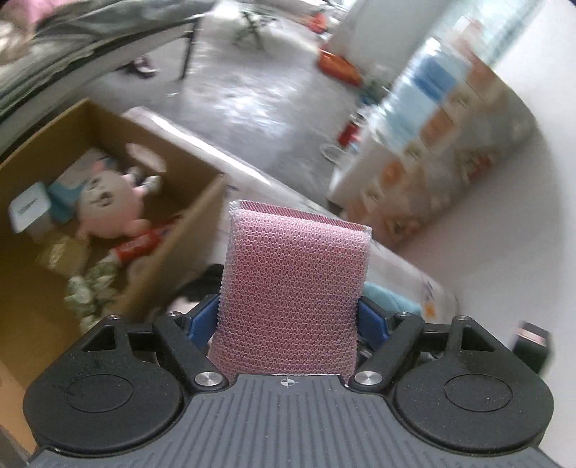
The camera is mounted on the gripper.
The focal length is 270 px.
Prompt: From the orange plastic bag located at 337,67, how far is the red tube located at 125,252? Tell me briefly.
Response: Estimated: 204.1 centimetres.

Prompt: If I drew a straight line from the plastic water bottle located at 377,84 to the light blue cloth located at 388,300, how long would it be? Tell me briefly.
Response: Close to 193.0 centimetres.

